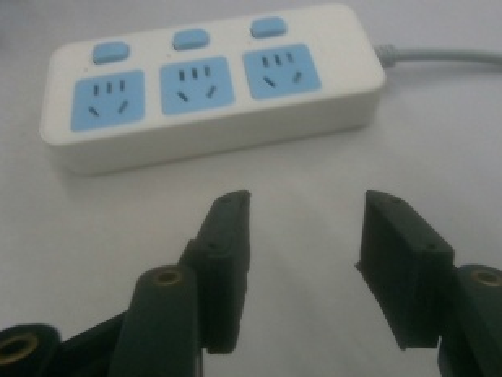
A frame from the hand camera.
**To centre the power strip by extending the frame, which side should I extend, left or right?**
left

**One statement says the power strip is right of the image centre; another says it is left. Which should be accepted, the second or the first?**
the second

